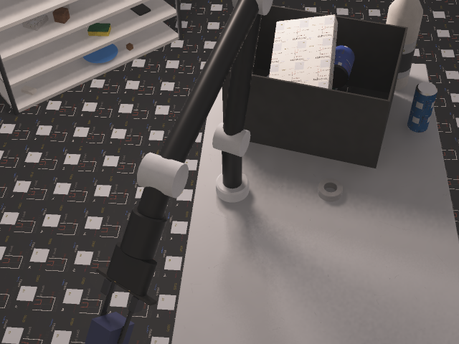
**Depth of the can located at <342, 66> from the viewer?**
approx. 168 centimetres

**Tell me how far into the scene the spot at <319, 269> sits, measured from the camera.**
approx. 148 centimetres

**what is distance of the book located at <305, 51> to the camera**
approx. 168 centimetres

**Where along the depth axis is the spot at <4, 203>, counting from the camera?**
approx. 264 centimetres

